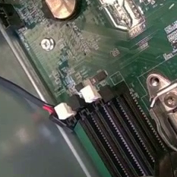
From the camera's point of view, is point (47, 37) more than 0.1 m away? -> Yes.
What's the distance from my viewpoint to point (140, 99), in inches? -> 6.6 in, roughly.
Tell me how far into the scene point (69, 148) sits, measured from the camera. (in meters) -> It's about 0.187 m away.
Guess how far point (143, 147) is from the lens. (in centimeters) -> It's roughly 16.9 cm from the lens.
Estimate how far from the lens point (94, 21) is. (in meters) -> It's roughly 0.170 m from the lens.
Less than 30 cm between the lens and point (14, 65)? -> Yes.
